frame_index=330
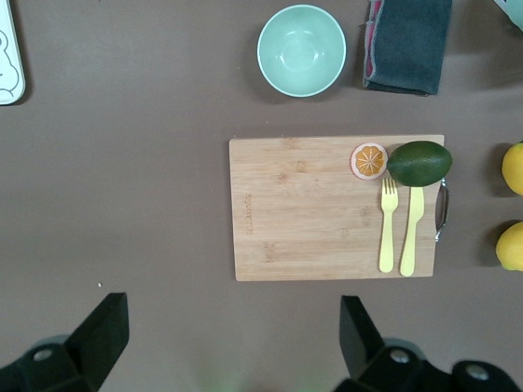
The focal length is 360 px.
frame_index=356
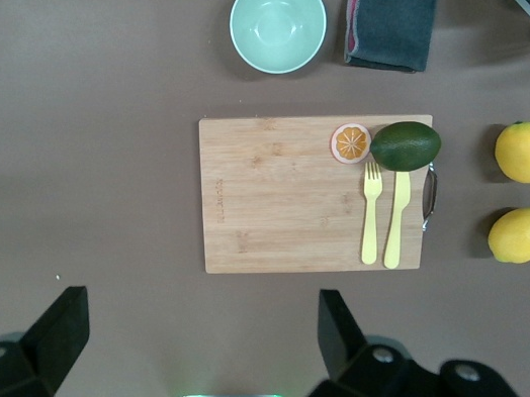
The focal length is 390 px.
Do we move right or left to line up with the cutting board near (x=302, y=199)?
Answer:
right
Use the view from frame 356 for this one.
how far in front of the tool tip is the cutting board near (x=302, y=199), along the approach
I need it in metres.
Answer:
0.405
